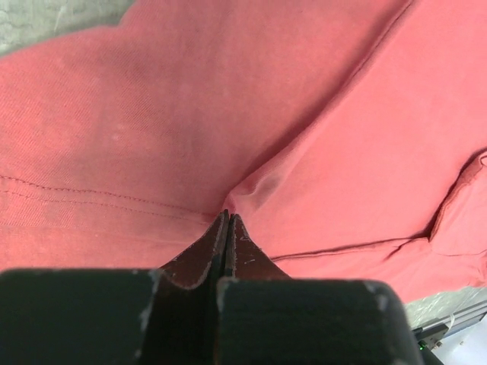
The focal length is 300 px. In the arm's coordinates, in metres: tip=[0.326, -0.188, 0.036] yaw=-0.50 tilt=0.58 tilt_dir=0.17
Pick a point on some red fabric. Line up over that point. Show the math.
Red fabric: at (322, 119)
Where the gripper would land: (213, 196)
Error right in the image: about 0.067 m
Error up in the image: about 0.036 m
Image right, in the arm's axes = (cos(yaw), sin(yaw)) = (cos(-0.50), sin(-0.50)) = (0.878, -0.479)
Image up, in the arm's axes = (-sin(yaw), cos(yaw)) = (0.479, 0.878)
Move = error right * image right + error up * image up = 0.067 * (0.878, -0.479) + 0.036 * (0.479, 0.878) = (0.076, 0.000) m
New position = tip + move = (0.326, -0.188) + (0.076, 0.000) = (0.402, -0.188) m
Length of the move = sqrt(0.076^2 + 0.000^2) = 0.076 m
Already lined up (within 0.02 m)? 0.076 >= 0.02, so no
